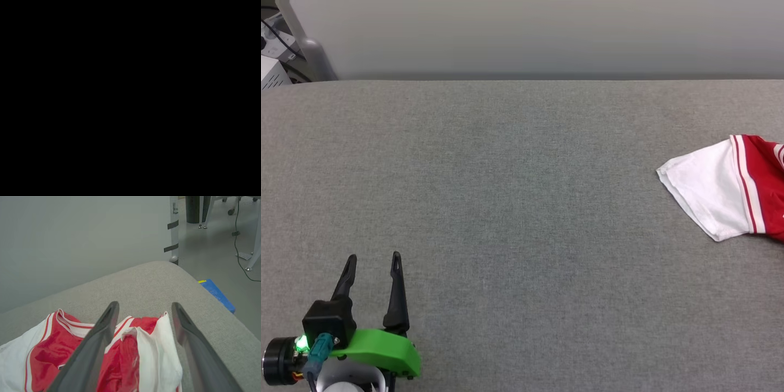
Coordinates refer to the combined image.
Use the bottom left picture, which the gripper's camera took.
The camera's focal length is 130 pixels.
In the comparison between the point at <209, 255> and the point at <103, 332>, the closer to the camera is the point at <103, 332>.
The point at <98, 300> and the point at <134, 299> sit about 88 millimeters from each other.
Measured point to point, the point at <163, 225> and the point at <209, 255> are 709 millimeters apart.
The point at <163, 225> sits 514 millimeters from the camera.
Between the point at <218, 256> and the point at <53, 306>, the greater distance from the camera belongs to the point at <218, 256>.
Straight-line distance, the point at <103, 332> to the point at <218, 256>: 1174 millimeters.
